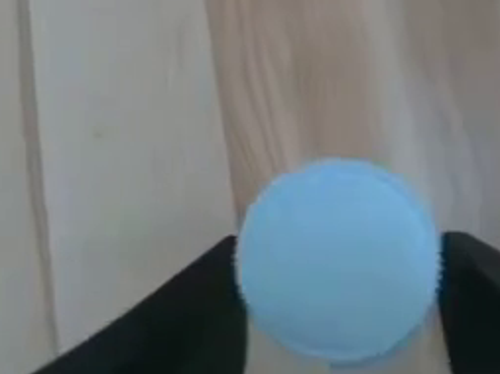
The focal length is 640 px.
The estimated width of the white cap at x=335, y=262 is 26 mm.
